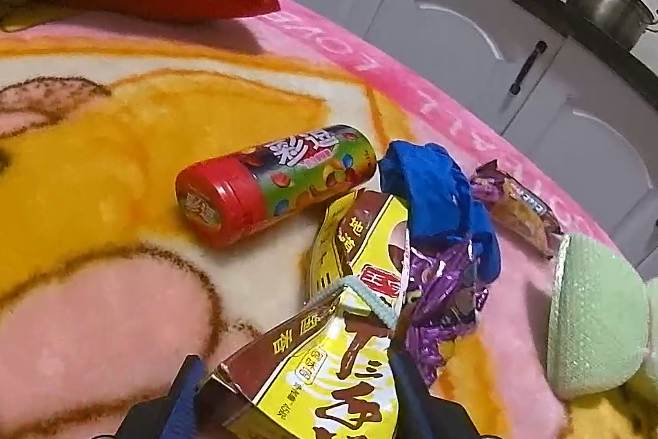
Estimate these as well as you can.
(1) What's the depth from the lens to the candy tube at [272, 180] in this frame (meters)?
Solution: 0.150 m.
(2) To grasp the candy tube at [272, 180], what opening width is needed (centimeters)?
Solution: 3.0 cm.
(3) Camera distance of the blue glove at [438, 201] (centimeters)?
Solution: 16.9 cm.
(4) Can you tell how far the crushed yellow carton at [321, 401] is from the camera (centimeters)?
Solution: 10.0 cm.
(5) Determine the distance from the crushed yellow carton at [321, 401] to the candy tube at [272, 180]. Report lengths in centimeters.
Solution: 8.2 cm.
